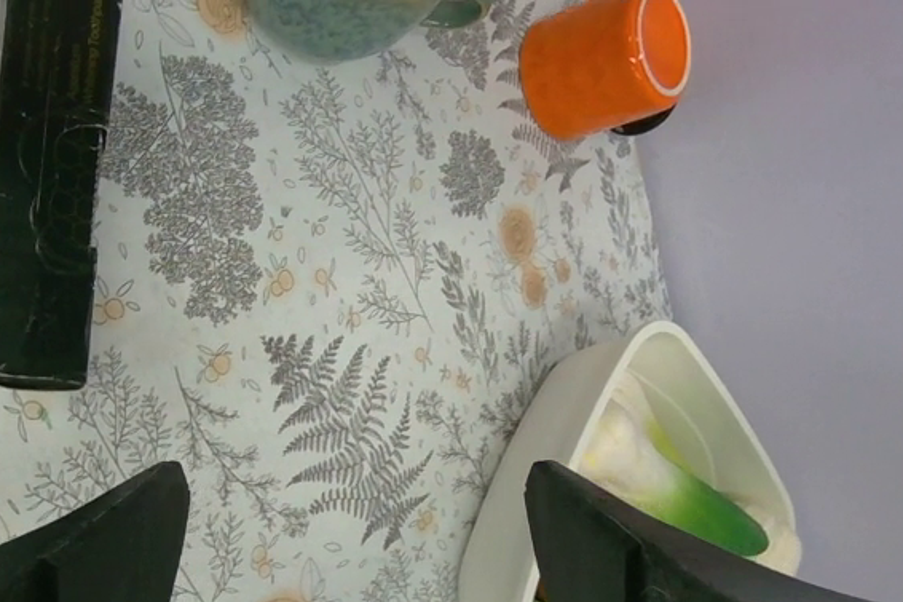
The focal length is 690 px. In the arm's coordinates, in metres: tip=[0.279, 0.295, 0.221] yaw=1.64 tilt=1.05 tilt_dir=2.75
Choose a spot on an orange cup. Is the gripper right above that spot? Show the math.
Orange cup: at (603, 64)
Where the gripper would land: (80, 436)
Gap right in the picture ≈ 0.307 m
Gap up in the picture ≈ 0.233 m
Picture right, in the arm's axes = (cos(yaw), sin(yaw)) = (cos(1.64), sin(1.64)) = (-0.069, 0.998)
Picture up, in the arm's axes = (-sin(yaw), cos(yaw)) = (-0.998, -0.069)
Move = gap right × picture right + gap up × picture up = 0.307 × (-0.069, 0.998) + 0.233 × (-0.998, -0.069) = (-0.254, 0.290) m
New position = tip + move = (0.279, 0.295) + (-0.254, 0.290) = (0.025, 0.585) m
Length of the move = √((-0.254)² + 0.290²) = 0.386 m
Lined up (within 0.02 m)? 0.386 ≥ 0.02, so no
